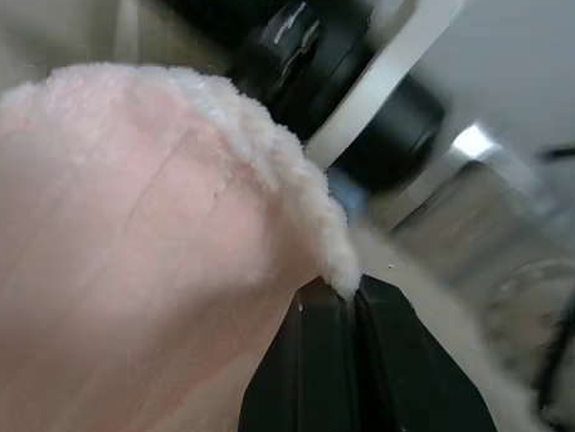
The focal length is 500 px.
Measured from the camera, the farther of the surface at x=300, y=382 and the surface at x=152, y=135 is the surface at x=152, y=135.
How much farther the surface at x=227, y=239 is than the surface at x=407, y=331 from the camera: 30 mm.
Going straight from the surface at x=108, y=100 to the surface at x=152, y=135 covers 13 mm.
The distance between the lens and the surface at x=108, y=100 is 110 mm.
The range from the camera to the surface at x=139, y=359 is 97 mm.
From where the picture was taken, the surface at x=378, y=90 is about 126 mm away.
